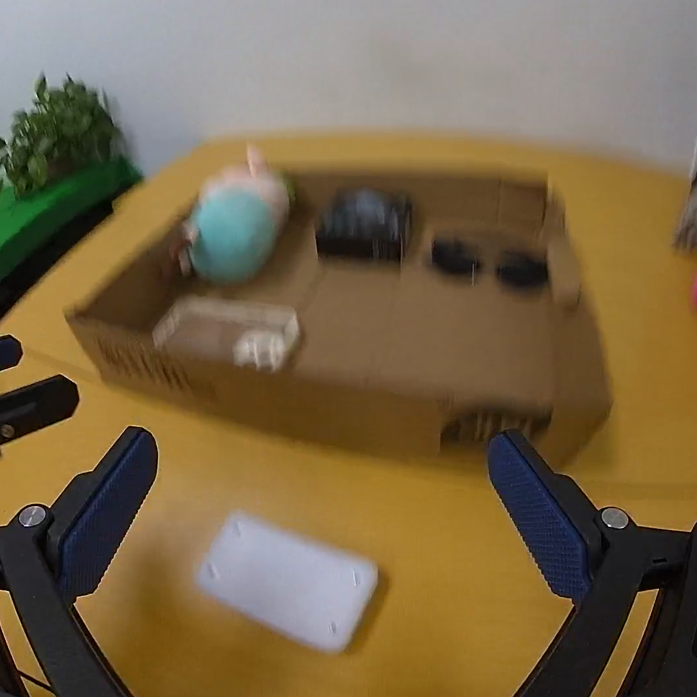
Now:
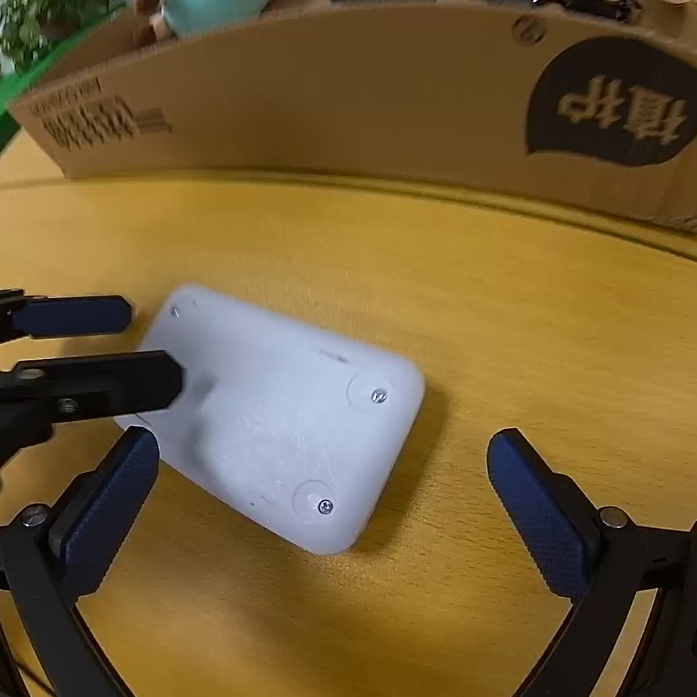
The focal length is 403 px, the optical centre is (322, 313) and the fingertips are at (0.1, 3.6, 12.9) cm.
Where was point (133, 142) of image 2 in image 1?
[181, 394]
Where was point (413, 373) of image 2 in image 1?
[375, 572]
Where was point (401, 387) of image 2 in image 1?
[369, 578]
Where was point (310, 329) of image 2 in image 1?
[310, 539]
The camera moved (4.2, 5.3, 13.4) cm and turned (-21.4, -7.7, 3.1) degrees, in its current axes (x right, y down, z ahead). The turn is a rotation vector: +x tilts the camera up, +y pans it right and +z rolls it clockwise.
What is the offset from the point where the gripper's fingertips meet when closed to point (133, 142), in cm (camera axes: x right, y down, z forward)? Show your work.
Match in image 1: (181, 394)
Lens distortion: too large to triangulate
Depth by eye ~ 22.4 cm
Right of the camera ~ -12.3 cm
Down from the camera ~ -11.1 cm
Offset = (right, down, depth) - fingertips = (-12.3, -11.1, 22.4) - (0.1, 3.6, 12.9) = (-12.4, -14.7, 9.5) cm
Between the fingers? no
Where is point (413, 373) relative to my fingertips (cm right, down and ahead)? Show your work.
Match in image 1: (375, 572)
Lens distortion: too large to triangulate
Depth by eye ~ 11.8 cm
Right of the camera = (x - centre x) * depth / focal length = (413 - 322) * 11.8 / 403 = 2.7 cm
Down from the camera = (y - centre y) * depth / focal length = (373 - 313) * 11.8 / 403 = 1.8 cm
Offset = (right, down, depth) - fingertips = (2.7, 1.8, 11.8) - (0.1, 3.6, 12.9) = (2.6, -1.8, -1.1) cm
Between the fingers? no
